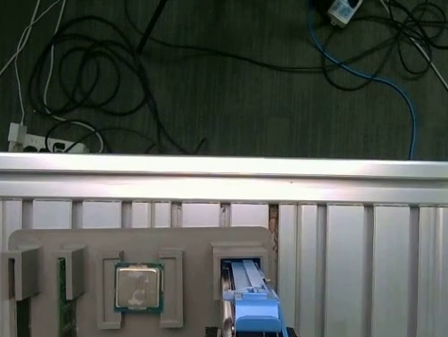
(1) What should the robot do to move the green memory stick @ 62,325 to where the grey fixture tray @ 49,240 is? Give the distances along the camera's left/right, up/down and forward/back.
Solution: left: 0.021 m, up: 0.059 m, forward: 0.022 m
(2) Looking at the gripper camera image, is the square processor chip narrower than 0.06 m?
Solution: yes
(3) Taking the square processor chip as reference, does the grey fixture tray @ 49,240 lie to the right or left of it in the picture?
Solution: left
